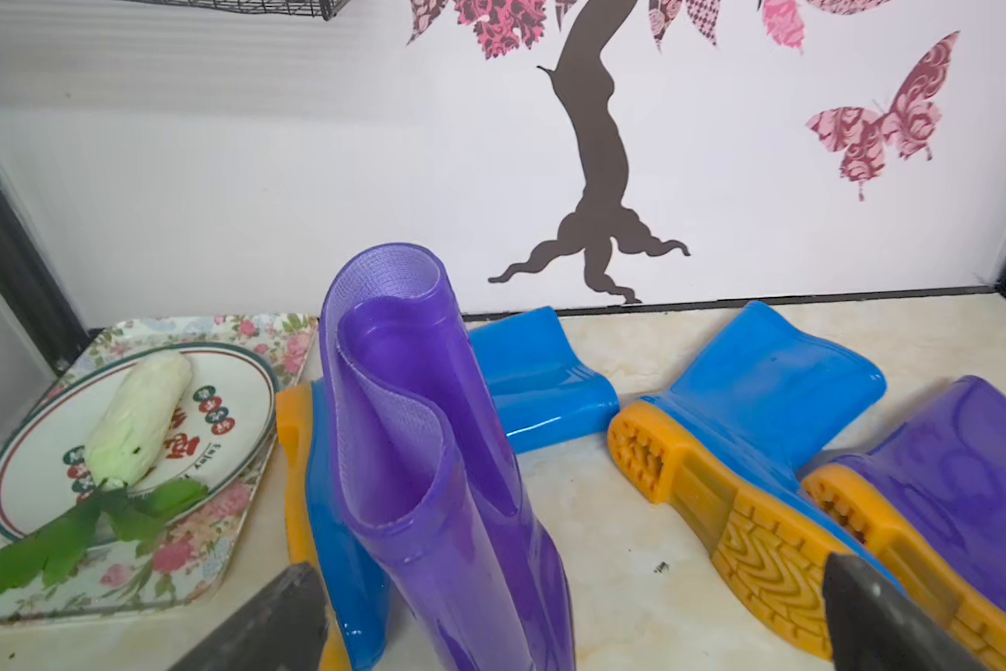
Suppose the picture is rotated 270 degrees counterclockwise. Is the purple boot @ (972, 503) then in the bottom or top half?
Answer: bottom
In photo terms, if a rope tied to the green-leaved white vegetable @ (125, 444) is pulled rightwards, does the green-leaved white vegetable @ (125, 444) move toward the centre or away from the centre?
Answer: toward the centre
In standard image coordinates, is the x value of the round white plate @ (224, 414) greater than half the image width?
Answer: no
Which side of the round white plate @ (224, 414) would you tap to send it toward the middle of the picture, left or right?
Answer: left
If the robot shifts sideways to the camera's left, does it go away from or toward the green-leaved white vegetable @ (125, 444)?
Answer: toward
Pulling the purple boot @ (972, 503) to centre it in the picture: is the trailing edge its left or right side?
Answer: right
